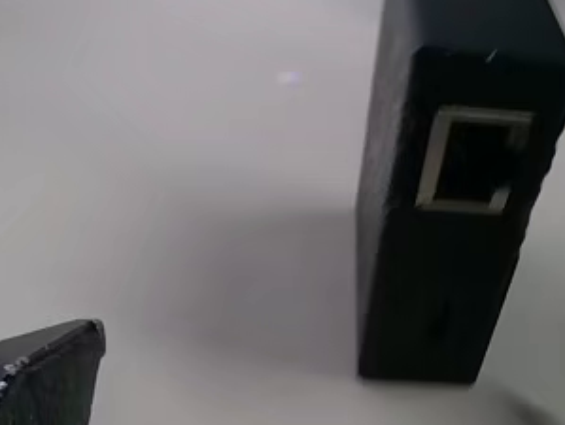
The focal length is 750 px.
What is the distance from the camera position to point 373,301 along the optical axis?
10.6 cm

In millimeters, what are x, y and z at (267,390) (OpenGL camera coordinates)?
(-2, -28, -115)

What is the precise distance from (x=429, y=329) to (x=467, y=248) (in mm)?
15

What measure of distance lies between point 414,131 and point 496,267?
2.3 centimetres

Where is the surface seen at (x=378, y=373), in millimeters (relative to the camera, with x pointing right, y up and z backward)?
(15, -25, -115)

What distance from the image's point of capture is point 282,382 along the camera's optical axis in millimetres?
117

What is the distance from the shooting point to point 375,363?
114 mm

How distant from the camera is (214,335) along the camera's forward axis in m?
0.123

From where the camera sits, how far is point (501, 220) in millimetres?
97

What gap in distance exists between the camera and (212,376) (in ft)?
0.382

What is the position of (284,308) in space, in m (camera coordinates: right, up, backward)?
(0.000, -0.017, -0.129)

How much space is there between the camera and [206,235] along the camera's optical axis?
0.142 m

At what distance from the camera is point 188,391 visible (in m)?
0.114

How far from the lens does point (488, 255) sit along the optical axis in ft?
0.327
